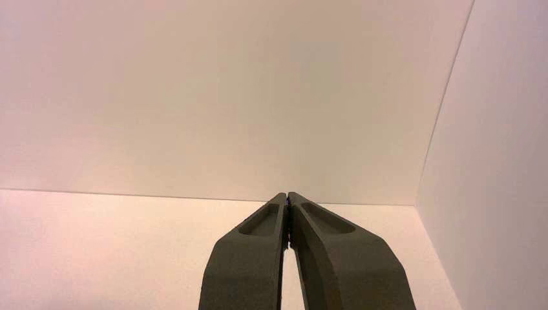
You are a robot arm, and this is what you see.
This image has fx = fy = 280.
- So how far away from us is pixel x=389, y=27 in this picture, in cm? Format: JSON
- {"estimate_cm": 46.5}
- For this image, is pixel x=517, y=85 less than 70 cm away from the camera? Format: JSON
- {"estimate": true}
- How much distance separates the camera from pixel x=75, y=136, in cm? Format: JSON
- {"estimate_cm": 64.6}
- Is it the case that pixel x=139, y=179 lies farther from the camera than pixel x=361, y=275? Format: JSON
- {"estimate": true}
